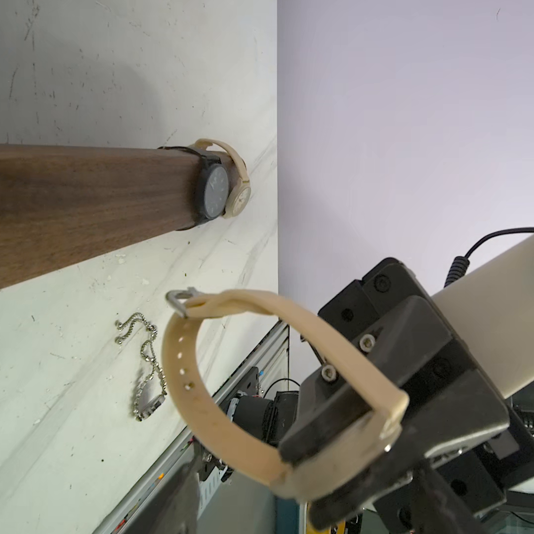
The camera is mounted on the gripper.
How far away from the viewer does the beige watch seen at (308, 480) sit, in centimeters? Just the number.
7.7
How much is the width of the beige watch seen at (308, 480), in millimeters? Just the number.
67
